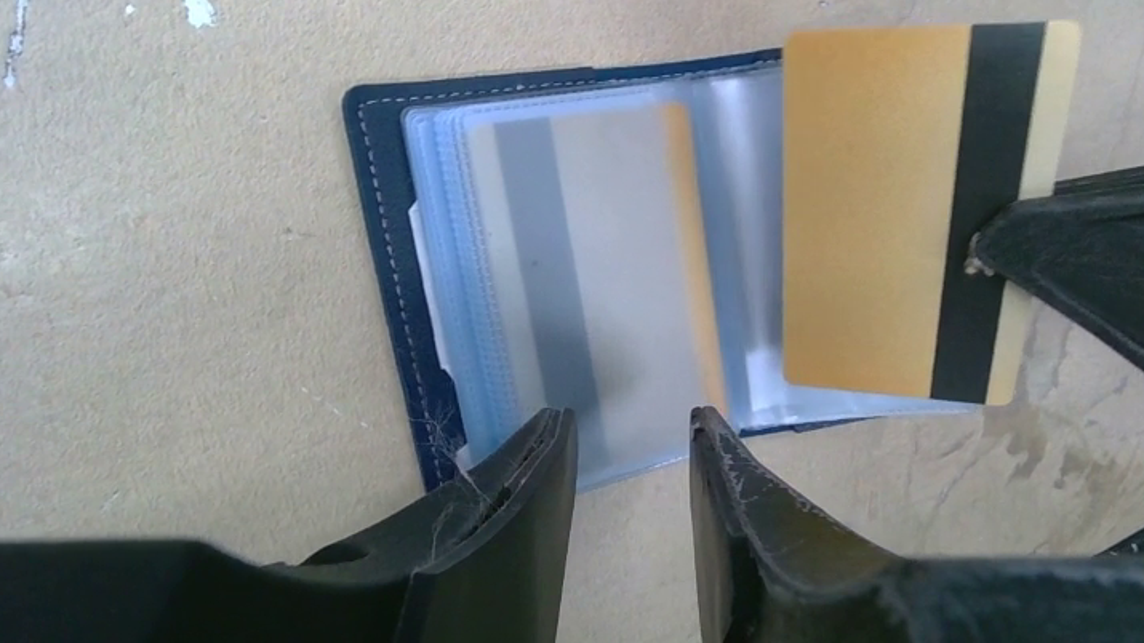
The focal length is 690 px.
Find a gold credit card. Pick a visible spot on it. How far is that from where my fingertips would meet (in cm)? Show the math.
Where the fingertips would meet: pixel (630, 423), depth ~ 14.8 cm
Gold credit card: pixel (927, 107), depth ~ 13.7 cm
Ahead = object depth - fingertip depth = 13.7 - 14.8 = -1.1 cm
Right of the fingertips ~ 6.0 cm
Down from the fingertips ~ -6.5 cm
Distance = sqrt(ahead**2 + right**2 + down**2) = sqrt((-1.1)**2 + 6.0**2 + (-6.5)**2) = 8.9 cm
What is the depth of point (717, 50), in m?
0.183
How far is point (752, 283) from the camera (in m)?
0.189
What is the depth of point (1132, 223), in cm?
12.9
